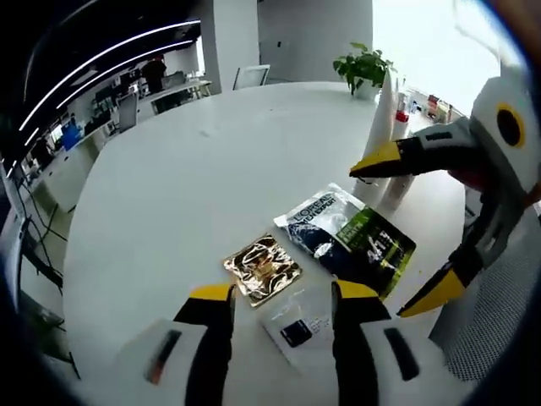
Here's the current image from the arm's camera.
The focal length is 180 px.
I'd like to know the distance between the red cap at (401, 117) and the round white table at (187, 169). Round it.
37 cm.
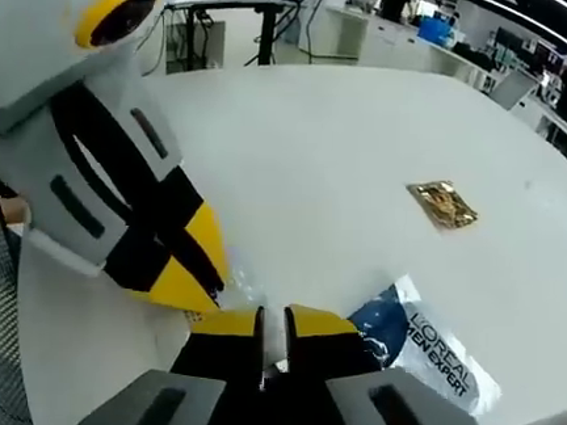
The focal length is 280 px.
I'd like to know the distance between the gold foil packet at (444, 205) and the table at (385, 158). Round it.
8 cm.
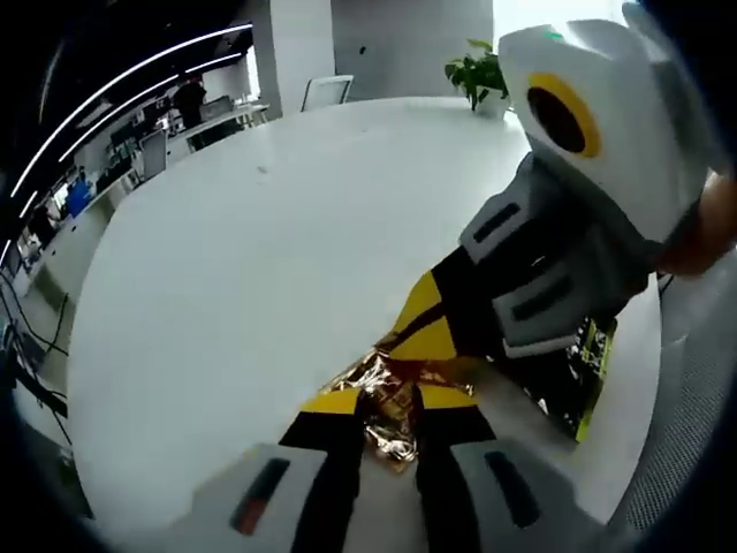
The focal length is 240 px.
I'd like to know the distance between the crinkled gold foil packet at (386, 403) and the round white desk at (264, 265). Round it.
15 cm.
